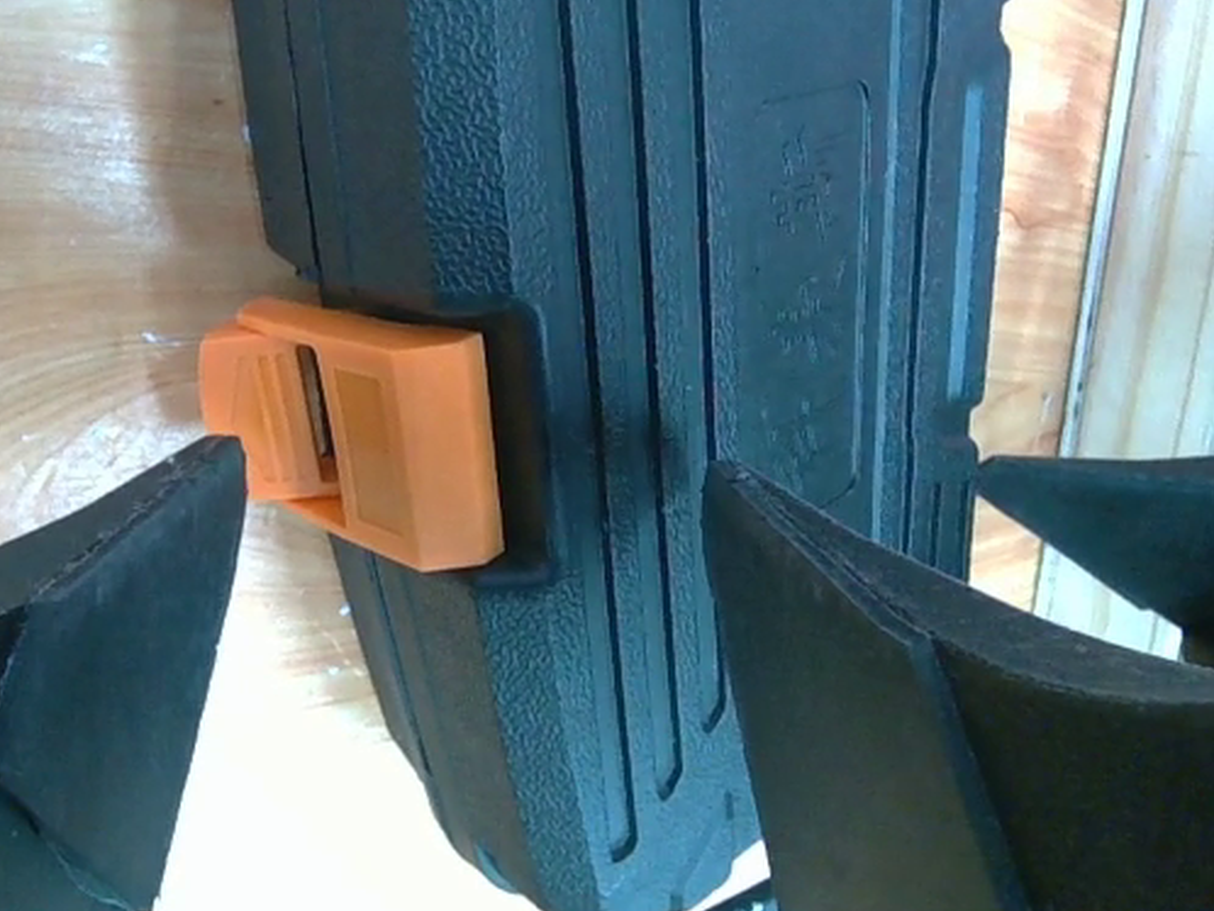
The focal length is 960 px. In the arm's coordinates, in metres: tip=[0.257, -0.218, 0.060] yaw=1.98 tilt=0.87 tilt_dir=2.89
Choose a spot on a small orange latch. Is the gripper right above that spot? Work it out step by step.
Small orange latch: pixel (374, 432)
Going straight down, the gripper lands at: (468, 470)
Offset right in the image ~ -0.018 m
Offset up in the image ~ 0.010 m
Image right, in the arm's axes = (cos(yaw), sin(yaw)) = (cos(1.98), sin(1.98)) = (-0.398, 0.917)
Image up, in the arm's axes = (-sin(yaw), cos(yaw)) = (-0.917, -0.398)
Move = offset right * image right + offset up * image up = -0.018 * (-0.398, 0.917) + 0.010 * (-0.917, -0.398) = (-0.002, -0.020) m
Goal = tip + move = (0.257, -0.218) + (-0.002, -0.020) = (0.255, -0.238) m
Distance to move = sqrt((-0.002)**2 + (-0.020)**2) = 0.02010 m
Lined up (within 0.02 m)? 0.02010 >= 0.02, so no
